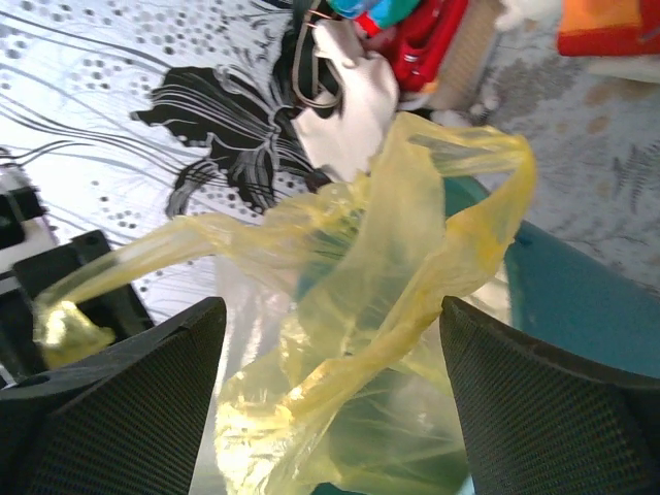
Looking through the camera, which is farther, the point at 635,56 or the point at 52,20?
the point at 52,20

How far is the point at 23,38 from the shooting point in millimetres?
618

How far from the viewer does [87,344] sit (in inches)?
8.85

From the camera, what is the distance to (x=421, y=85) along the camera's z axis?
574 mm

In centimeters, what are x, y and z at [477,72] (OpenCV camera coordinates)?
(22.8, -28.1, 61.9)

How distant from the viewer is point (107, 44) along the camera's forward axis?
671mm

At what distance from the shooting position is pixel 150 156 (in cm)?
72.9

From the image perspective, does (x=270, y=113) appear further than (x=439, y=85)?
Yes

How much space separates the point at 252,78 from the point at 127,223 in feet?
1.212

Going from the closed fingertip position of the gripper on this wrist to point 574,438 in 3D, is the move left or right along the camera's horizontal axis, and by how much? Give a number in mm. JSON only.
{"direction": "right", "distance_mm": 40}

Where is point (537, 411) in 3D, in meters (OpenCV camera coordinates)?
(0.040, 0.031, 0.077)

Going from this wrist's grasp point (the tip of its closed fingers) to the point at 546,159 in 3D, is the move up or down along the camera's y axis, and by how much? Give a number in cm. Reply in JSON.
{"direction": "up", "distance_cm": 13.7}

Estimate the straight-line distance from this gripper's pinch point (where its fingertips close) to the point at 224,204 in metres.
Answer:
0.701

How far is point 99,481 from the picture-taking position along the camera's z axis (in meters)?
0.072

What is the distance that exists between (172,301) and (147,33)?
1.607 feet

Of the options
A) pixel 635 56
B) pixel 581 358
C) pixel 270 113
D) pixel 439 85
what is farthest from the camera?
pixel 270 113

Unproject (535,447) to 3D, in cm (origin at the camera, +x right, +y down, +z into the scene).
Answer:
(4.0, 3.8, 7.8)

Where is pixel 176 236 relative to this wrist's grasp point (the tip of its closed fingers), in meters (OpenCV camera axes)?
(-0.104, -0.030, 0.121)

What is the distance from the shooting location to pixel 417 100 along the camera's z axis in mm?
596

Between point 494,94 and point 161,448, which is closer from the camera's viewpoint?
point 161,448

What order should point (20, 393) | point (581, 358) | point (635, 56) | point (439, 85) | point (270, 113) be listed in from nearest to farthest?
point (20, 393)
point (581, 358)
point (635, 56)
point (439, 85)
point (270, 113)

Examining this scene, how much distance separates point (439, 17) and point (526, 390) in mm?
595

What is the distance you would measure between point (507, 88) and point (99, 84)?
663 mm

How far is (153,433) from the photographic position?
0.293 ft

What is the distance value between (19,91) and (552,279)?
2.576 feet

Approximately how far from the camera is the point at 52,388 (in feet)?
0.215

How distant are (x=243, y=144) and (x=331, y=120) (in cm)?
18.7
